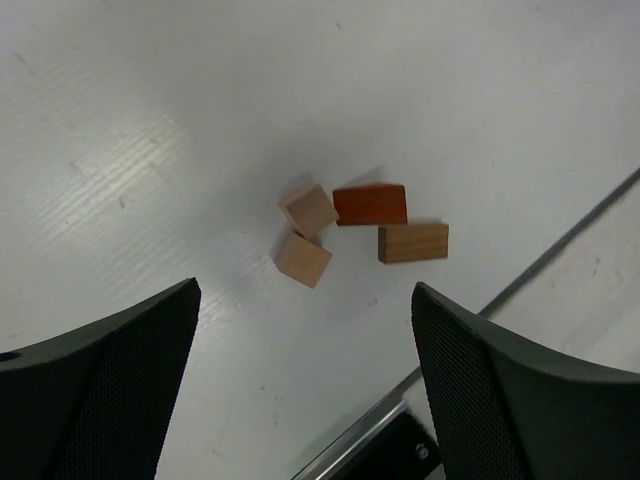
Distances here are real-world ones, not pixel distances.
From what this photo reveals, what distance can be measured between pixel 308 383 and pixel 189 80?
0.848ft

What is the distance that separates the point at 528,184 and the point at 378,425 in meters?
0.265

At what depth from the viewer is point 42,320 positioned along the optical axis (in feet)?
0.900

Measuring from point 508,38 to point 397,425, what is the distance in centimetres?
35.7

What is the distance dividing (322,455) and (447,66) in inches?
14.08

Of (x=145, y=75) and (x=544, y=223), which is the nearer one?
(x=145, y=75)

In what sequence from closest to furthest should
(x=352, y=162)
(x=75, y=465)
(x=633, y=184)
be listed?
(x=75, y=465), (x=352, y=162), (x=633, y=184)

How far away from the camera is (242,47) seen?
27.8 centimetres

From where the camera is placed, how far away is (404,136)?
0.322 metres

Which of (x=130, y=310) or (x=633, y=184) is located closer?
(x=130, y=310)

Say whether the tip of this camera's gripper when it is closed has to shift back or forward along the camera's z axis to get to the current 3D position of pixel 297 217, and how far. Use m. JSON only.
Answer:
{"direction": "forward", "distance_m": 0.133}

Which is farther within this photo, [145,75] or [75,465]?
[145,75]

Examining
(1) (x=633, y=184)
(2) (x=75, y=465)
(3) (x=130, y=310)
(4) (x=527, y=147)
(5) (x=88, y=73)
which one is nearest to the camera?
(2) (x=75, y=465)

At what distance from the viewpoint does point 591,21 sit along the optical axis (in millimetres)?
350

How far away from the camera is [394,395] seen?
0.365 m

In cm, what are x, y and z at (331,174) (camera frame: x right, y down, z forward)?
(1.0, -5.4, 31.2)

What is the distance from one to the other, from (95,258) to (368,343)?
229 millimetres

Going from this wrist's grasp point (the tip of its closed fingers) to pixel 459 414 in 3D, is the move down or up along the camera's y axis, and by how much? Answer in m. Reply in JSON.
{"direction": "down", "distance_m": 0.026}

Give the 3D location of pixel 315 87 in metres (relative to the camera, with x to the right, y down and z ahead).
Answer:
(-0.002, -0.118, 0.296)

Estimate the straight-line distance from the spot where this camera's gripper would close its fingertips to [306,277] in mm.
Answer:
141

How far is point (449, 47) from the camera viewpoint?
1.046ft

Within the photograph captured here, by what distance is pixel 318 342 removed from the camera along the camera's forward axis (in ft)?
1.098

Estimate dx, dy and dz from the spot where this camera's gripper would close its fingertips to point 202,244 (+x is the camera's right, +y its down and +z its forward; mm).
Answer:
(-81, -16, 145)

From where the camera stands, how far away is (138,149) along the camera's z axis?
0.890ft

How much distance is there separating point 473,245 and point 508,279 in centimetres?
5.6

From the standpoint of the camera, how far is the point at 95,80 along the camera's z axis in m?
0.257

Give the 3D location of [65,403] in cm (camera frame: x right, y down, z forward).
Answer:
(-4.7, 3.0, 7.2)
